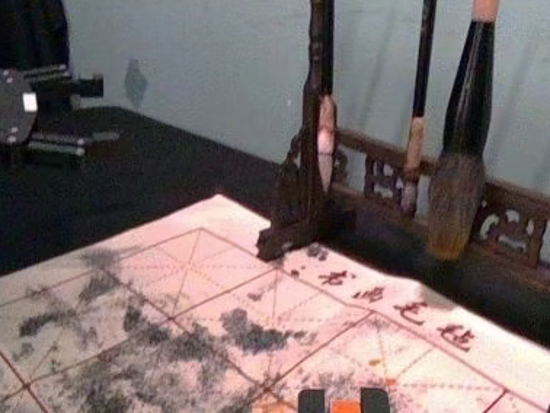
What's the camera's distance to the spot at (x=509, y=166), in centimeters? 45.5 cm
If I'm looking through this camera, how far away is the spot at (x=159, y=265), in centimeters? 46.4 cm
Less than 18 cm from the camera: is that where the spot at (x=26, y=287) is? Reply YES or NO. NO
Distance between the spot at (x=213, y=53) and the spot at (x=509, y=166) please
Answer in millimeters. 399 mm
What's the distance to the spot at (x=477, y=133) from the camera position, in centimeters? 31.3 cm
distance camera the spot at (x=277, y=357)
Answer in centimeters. 35.6 cm
